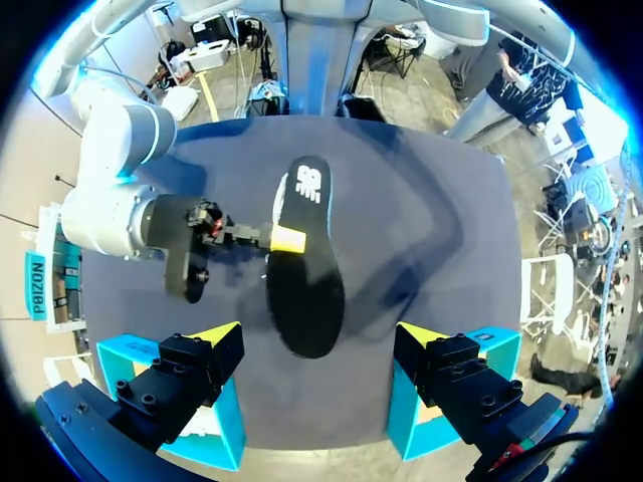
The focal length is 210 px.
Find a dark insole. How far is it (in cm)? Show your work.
Position in the image: (304, 285)
Edge pixels: (267, 262), (333, 254)
Apparent size = √((333 - 267)² + (262 - 254)²) = 66 px
Real size ≈ 7.4 cm
Depth = focal length × real size / apparent size = 210 × 7.4 / 66 = 23.5 cm
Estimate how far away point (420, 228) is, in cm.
51.1
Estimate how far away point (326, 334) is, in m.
0.228
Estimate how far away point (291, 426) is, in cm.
40.8
